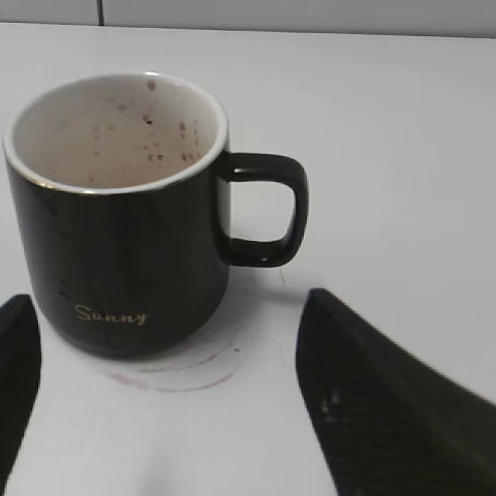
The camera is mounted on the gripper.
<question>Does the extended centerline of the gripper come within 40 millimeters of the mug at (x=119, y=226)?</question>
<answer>yes</answer>
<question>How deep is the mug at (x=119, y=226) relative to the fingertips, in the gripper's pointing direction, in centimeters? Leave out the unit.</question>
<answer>4.8</answer>
